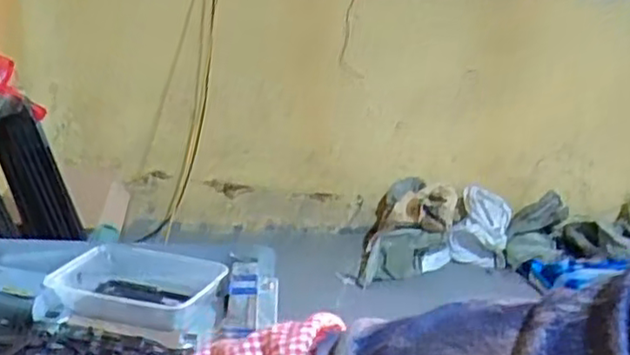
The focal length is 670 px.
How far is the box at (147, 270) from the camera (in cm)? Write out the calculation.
Edge pixels: (42, 280), (216, 295)
Real size ≈ 17.9 cm
Apparent size = √((216 - 42)² + (295 - 280)²) = 175 px
Depth = focal length × real size / apparent size = 670 × 17.9 / 175 = 68.5 cm
